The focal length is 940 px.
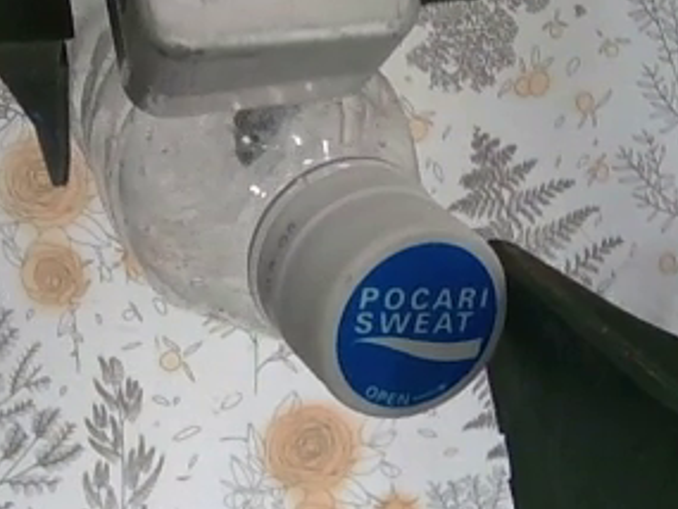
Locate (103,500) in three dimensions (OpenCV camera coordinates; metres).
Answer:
(-0.107, 0.110, 0.427)

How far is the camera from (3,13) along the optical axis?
0.547 ft

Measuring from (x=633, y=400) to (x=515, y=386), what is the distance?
1.56 inches

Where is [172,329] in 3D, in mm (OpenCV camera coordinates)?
(-74, 33, 415)

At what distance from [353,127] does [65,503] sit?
0.333 meters

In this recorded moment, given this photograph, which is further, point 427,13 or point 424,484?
point 424,484

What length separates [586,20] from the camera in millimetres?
423

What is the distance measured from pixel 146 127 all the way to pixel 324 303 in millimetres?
51

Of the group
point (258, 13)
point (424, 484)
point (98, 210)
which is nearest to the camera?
point (258, 13)

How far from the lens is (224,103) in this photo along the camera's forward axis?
0.456 feet

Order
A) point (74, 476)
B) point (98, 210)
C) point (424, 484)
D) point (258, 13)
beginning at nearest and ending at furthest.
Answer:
1. point (258, 13)
2. point (98, 210)
3. point (74, 476)
4. point (424, 484)

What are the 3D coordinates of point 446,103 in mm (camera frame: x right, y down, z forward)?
(47, -68, 419)

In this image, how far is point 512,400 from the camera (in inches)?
5.35

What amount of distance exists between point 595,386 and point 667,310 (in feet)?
1.254

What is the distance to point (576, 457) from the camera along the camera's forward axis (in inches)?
4.38

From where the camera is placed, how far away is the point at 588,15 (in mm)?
423

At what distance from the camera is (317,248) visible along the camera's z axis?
0.126 metres

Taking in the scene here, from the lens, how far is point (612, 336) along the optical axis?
0.107 m

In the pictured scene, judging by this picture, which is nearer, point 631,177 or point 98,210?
point 98,210

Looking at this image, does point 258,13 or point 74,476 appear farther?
point 74,476

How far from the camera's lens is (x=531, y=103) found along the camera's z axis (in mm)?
427

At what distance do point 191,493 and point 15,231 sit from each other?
0.472ft
